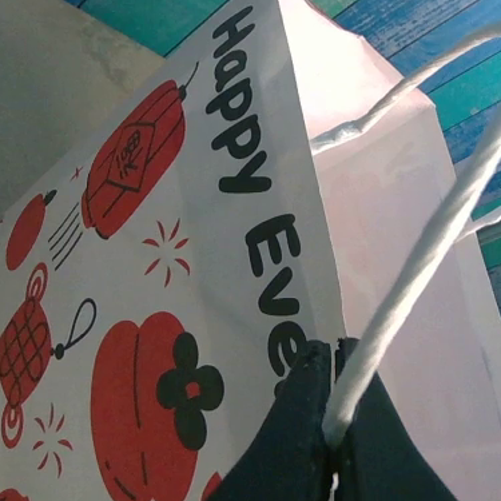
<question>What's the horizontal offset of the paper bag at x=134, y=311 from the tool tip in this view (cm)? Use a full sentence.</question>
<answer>The arm's lateral step to align the jaws with the paper bag is 5.6 cm left.</answer>
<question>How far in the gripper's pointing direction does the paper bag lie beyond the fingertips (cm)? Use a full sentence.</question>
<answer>The approach-axis offset between the TCP and the paper bag is 4.6 cm.</answer>
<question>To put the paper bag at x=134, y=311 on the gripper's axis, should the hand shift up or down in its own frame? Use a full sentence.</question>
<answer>In the gripper frame, the vertical direction toward the paper bag at x=134, y=311 is down.</answer>
